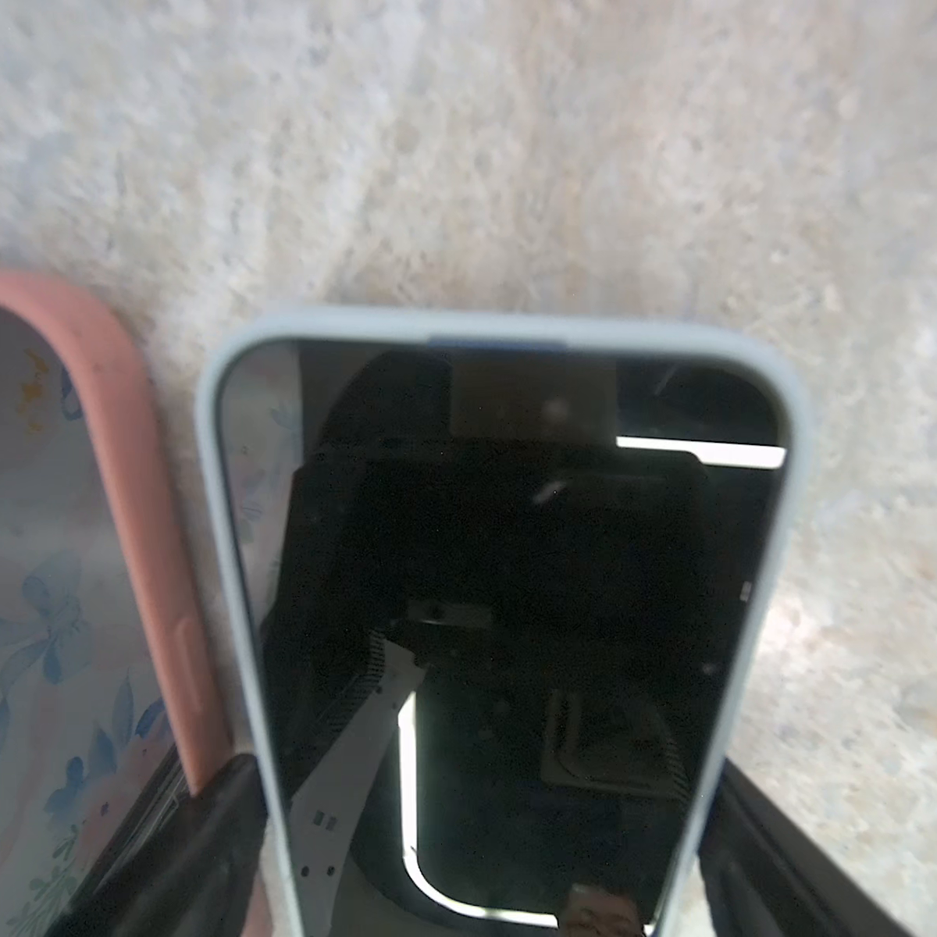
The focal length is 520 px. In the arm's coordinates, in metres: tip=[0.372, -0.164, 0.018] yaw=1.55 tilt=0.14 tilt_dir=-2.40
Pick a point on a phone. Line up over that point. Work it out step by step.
Phone: pixel (504, 499)
Spot straight below the gripper: (471, 782)
Offset right in the image: about 0.005 m
Offset up in the image: about 0.055 m
Image right, in the arm's axes = (cos(yaw), sin(yaw)) = (cos(1.55), sin(1.55)) = (0.021, 1.000)
Image up, in the arm's axes = (-sin(yaw), cos(yaw)) = (-1.000, 0.021)
Move = offset right * image right + offset up * image up = 0.005 * (0.021, 1.000) + 0.055 * (-1.000, 0.021) = (-0.055, 0.006) m
Target = tip + move = (0.372, -0.164) + (-0.055, 0.006) = (0.317, -0.158) m
Length of the move = sqrt((-0.055)^2 + 0.006^2) = 0.055 m
Lined up to begin with (within 0.02 m)? 0.055 >= 0.02, so no
